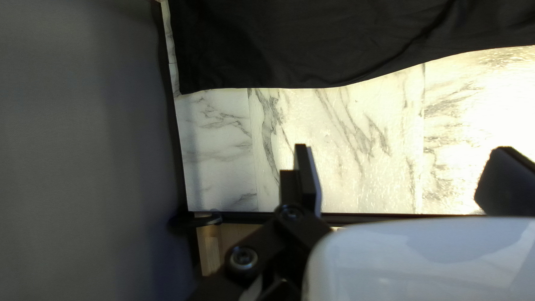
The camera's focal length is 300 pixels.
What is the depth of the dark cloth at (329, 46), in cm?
50.8
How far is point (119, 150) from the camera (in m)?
0.50
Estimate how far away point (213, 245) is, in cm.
66.6
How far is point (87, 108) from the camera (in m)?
0.44
